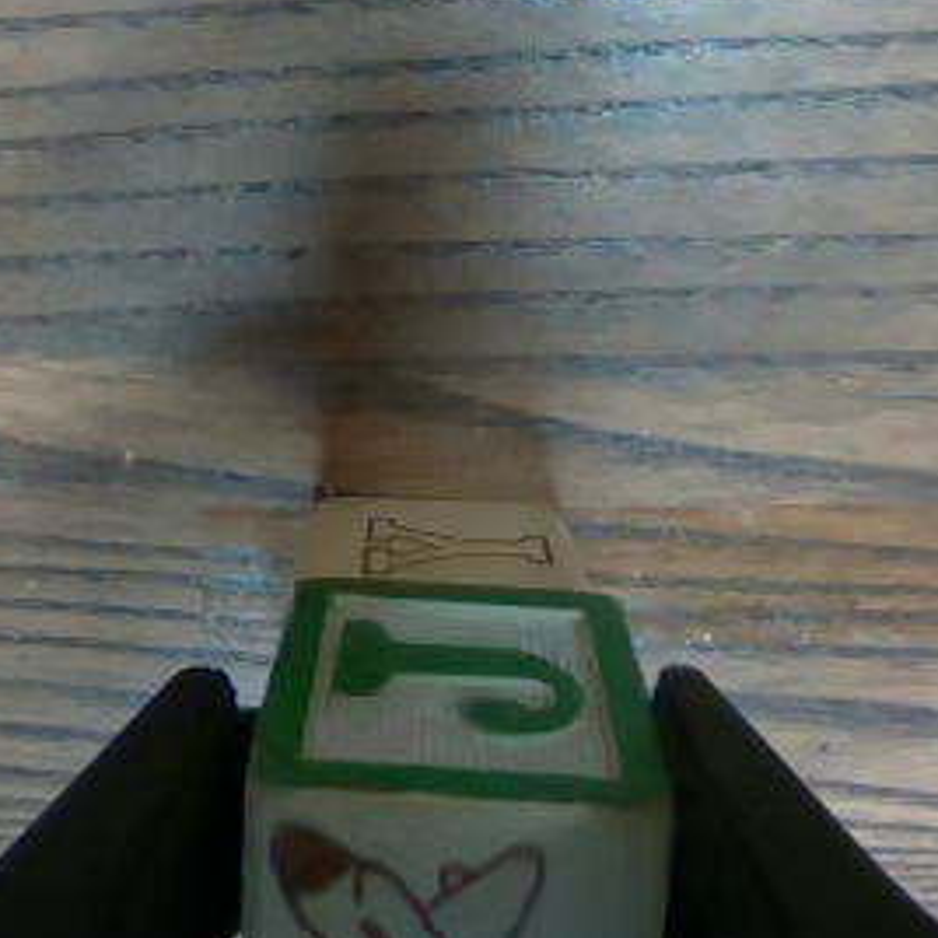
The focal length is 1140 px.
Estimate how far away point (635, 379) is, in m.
0.14
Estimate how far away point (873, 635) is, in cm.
14.0
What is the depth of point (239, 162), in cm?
13.1
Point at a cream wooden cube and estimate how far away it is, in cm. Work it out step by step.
Pixel: (456, 834)
Endpoints: (253, 770), (663, 770)
Apparent size = 663 − 253 = 410 px
Real size ≈ 2.8 cm
Distance = focal length × real size ÷ apparent size = 1140 × 2.8 ÷ 410 = 7.8 cm
